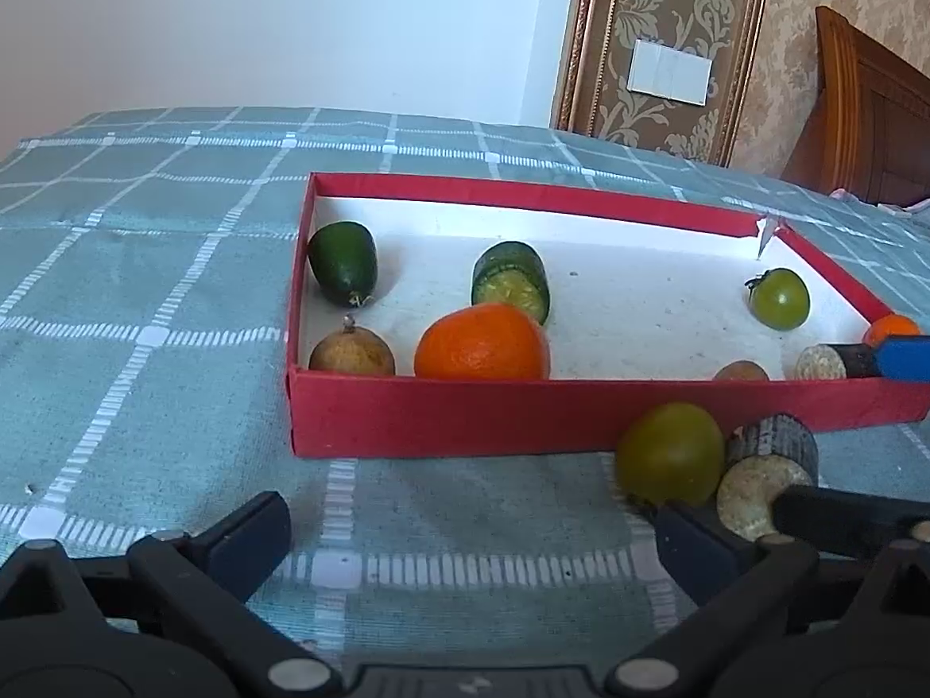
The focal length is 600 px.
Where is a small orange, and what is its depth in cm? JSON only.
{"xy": [487, 340], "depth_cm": 17.9}
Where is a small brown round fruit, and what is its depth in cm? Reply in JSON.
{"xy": [354, 350], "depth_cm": 18.6}
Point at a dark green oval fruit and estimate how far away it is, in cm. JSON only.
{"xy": [341, 250], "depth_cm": 24.6}
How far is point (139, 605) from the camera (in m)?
0.084
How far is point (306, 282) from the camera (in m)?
0.258
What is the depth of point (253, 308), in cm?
24.8
